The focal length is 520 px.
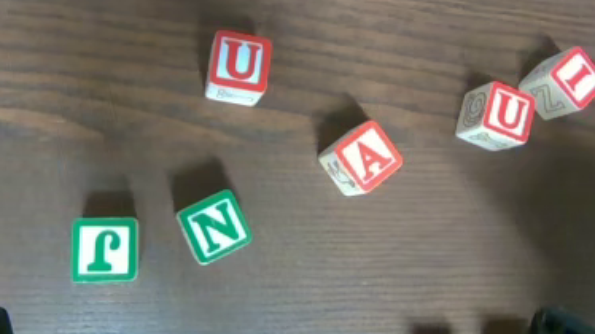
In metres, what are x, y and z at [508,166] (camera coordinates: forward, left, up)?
(0.339, -0.134, 0.001)

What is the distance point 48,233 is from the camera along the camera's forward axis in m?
0.263

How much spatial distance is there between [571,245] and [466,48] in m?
0.144

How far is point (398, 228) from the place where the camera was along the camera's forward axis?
1.031 ft

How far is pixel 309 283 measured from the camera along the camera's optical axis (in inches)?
11.67

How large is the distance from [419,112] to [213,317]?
17.4 cm

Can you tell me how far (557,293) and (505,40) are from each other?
0.166 meters

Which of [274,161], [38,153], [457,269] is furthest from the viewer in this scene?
[457,269]

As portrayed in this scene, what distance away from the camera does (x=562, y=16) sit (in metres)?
0.365

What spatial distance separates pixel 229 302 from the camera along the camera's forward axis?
11.17 inches

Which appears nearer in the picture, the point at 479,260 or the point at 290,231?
the point at 290,231

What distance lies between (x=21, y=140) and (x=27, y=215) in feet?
0.130

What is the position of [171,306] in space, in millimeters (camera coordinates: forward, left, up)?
(275, 68, -75)

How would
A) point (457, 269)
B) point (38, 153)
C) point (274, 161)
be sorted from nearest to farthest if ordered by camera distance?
point (38, 153) < point (274, 161) < point (457, 269)

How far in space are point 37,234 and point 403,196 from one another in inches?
8.16

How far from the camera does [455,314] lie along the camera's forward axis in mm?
317

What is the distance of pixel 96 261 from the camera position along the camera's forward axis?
23.9 cm

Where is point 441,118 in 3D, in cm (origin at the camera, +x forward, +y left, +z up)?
(33.0, -9.0, 3.1)

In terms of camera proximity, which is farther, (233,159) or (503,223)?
(503,223)

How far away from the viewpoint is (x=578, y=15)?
1.208 ft

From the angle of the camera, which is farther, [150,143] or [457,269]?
[457,269]

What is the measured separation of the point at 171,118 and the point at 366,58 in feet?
0.412

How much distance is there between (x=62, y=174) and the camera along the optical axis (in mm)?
268
